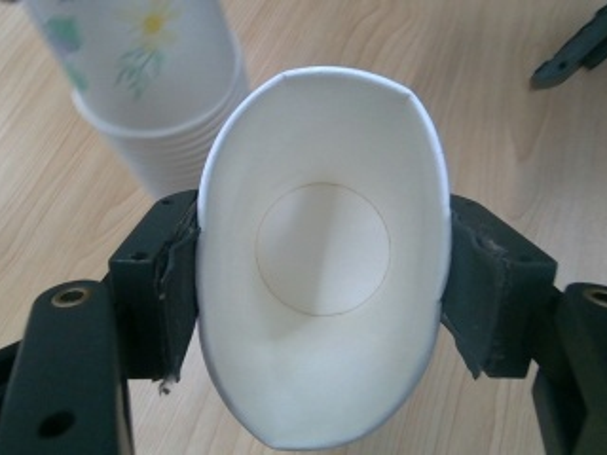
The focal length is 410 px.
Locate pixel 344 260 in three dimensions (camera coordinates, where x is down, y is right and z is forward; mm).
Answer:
(11, 14, 141)

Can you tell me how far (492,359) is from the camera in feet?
0.27

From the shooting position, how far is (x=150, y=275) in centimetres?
7.5

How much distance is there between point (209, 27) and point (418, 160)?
9.1 centimetres

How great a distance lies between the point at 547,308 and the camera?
7.8 cm

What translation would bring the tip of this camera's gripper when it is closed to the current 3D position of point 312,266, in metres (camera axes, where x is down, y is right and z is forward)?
(0.011, -0.003, 0.031)

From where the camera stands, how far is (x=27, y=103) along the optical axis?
287 mm

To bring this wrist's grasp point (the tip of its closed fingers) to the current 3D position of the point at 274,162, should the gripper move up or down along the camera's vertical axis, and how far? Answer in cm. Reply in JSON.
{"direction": "up", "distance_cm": 2.1}

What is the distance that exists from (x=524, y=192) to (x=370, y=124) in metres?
0.19

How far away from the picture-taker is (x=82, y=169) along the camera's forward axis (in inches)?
10.46

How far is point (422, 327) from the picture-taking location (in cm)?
9.8

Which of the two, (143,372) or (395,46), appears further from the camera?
(395,46)

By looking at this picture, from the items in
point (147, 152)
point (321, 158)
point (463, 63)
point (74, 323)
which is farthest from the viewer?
point (463, 63)

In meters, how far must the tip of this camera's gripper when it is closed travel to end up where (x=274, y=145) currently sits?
0.03

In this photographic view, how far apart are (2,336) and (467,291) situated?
0.25 meters

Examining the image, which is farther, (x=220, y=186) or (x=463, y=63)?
(x=463, y=63)

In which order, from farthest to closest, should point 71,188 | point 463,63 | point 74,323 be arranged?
1. point 463,63
2. point 71,188
3. point 74,323

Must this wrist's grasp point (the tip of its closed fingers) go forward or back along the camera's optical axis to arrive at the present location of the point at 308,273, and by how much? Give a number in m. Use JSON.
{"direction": "forward", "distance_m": 0.031}

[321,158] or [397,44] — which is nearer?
[321,158]

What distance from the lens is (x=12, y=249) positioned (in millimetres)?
245

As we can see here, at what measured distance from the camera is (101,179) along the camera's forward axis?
26.3 cm

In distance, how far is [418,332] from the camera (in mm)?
98

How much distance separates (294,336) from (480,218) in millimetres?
63

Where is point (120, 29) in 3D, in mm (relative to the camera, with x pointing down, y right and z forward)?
(-59, -55, 121)

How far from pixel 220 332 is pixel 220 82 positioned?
0.10 m

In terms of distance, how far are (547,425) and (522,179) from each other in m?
0.22

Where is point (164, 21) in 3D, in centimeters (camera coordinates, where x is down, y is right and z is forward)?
(-6.4, -4.3, 12.5)
